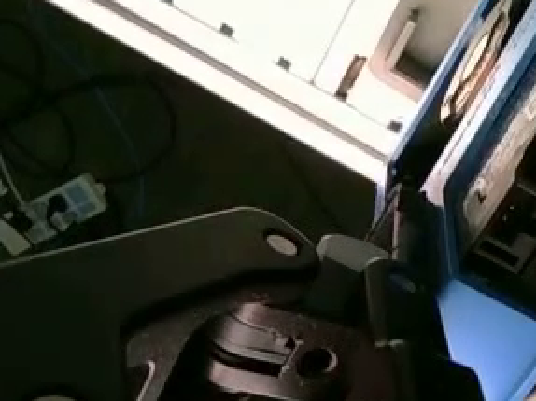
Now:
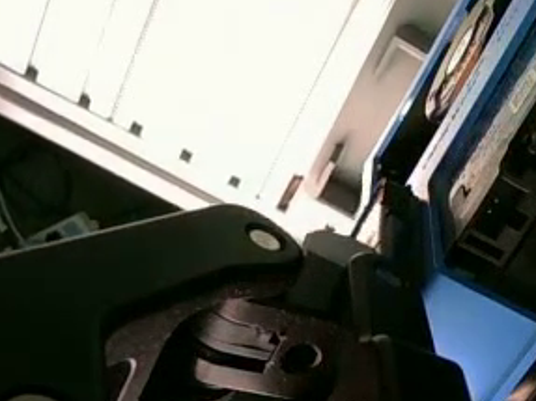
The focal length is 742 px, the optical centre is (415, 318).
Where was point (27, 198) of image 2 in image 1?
[28, 160]
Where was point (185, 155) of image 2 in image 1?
[226, 30]
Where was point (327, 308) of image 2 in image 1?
moved
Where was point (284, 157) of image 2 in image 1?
[342, 39]
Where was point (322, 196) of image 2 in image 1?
[396, 71]
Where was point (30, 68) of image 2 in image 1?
out of view
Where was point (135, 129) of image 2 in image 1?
out of view
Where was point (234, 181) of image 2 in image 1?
[283, 64]
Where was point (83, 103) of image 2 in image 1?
out of view
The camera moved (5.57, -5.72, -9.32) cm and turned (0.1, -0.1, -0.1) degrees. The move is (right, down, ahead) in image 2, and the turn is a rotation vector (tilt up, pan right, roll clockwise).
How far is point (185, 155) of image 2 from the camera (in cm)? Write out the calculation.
Match in image 1: (226, 30)
Lens distortion: small
Corrected for the turn = (226, 30) rotated by (-0.1, 0.1, 0.1) degrees = (228, 31)
Shift in y = 31 − 155 = -124 px
Pixels from centre = 31 − 318 = -287 px
Depth = (focal length × move down − pixels from centre × move ahead) / shift = (742 × (-5.72) − (-287) × (-9.32)) / (-124) = (-4244.24 − 2674.84) / (-124) = -6919.08 / (-124) = 55.8 cm
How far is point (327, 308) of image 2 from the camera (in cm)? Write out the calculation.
Match in image 1: it moved, so can't triangulate
Estimated depth ≈ 11.2 cm
